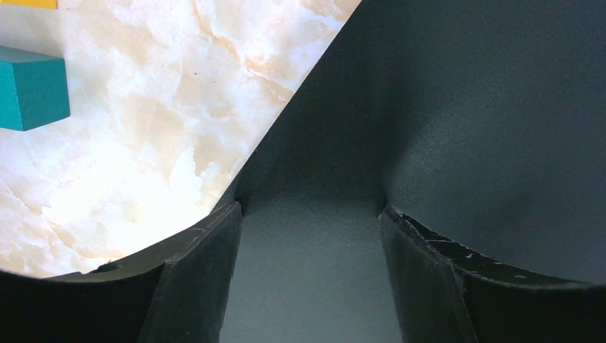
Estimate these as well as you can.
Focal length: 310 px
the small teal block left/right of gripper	left
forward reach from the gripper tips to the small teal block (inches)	0.6
